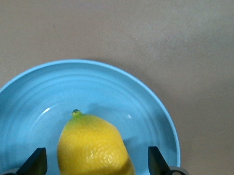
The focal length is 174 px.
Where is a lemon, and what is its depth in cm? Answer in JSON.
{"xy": [94, 156], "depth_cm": 11.9}
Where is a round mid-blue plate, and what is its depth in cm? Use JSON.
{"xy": [9, 112], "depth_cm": 15.7}
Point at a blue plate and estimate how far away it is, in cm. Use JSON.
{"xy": [18, 112], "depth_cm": 16.1}
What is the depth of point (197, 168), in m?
0.19
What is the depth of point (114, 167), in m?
0.12
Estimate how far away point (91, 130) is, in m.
0.13
